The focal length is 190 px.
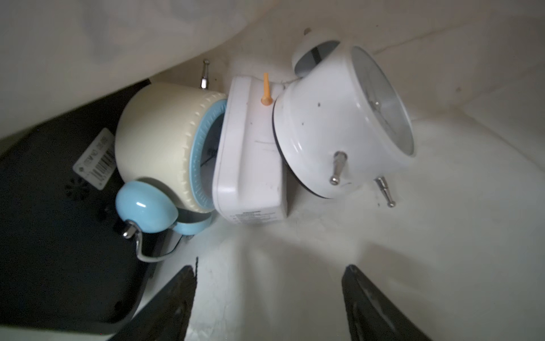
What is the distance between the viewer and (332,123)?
0.096 m

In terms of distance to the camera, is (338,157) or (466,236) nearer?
(338,157)

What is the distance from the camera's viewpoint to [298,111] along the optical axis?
10.6 centimetres

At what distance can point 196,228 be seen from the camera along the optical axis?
143 millimetres

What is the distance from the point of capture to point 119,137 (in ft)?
0.384

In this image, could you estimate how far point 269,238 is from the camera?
138 millimetres

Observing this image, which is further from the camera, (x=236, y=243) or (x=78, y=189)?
(x=236, y=243)

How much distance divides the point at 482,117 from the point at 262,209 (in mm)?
198

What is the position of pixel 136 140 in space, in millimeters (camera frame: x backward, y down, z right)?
(-115, -16, -80)

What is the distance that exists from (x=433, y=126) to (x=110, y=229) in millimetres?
253

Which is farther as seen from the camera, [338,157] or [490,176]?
[490,176]

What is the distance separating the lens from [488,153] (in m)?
0.145

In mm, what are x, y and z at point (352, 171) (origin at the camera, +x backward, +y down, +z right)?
(-104, 1, 45)

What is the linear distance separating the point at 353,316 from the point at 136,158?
13.9cm

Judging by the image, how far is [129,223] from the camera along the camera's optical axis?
0.380ft

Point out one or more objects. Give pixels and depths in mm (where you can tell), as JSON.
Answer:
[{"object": "canvas bag", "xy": [383, 236]}, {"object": "black slab", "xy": [59, 236], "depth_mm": 92}, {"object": "ribbed cream alarm clock", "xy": [153, 139], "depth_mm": 114}, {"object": "round white alarm clock", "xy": [333, 124], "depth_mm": 96}]

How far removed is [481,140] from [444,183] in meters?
0.049

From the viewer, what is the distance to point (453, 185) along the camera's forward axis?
0.460 feet
